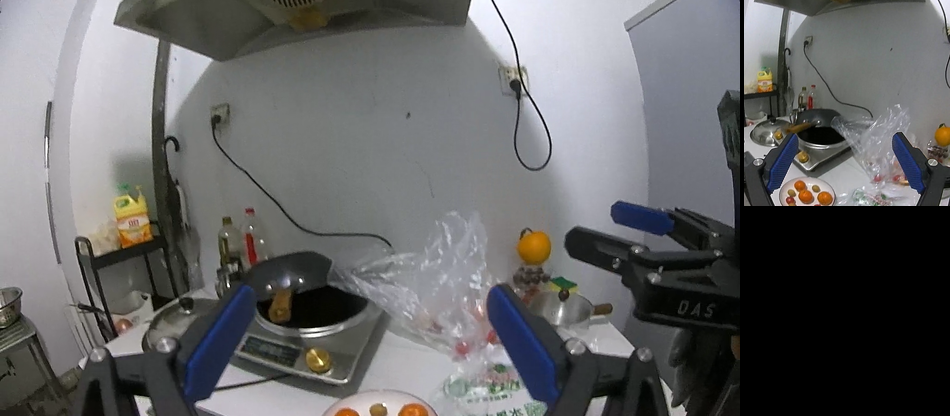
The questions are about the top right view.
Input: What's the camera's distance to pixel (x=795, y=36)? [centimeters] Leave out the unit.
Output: 111.6
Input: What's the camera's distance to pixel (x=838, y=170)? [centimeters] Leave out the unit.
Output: 53.9
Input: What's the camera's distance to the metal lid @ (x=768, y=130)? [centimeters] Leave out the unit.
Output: 71.4
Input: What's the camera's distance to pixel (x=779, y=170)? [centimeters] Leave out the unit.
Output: 8.1
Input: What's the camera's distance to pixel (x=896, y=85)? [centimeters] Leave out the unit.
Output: 71.0
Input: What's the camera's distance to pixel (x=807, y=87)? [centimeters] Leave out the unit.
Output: 110.0
